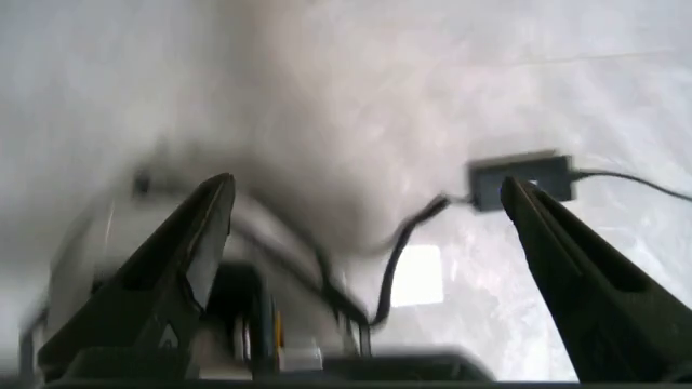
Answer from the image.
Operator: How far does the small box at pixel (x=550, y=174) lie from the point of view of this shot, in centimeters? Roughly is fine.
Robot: about 74 cm
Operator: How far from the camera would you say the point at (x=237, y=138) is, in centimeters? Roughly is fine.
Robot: about 78 cm
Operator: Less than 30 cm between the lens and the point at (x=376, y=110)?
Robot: no
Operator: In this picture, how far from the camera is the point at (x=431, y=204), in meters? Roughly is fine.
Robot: about 0.78 m
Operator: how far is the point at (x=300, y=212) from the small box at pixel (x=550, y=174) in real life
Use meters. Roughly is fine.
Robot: about 0.54 m
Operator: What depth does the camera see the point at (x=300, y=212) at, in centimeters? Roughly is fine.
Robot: about 79 cm
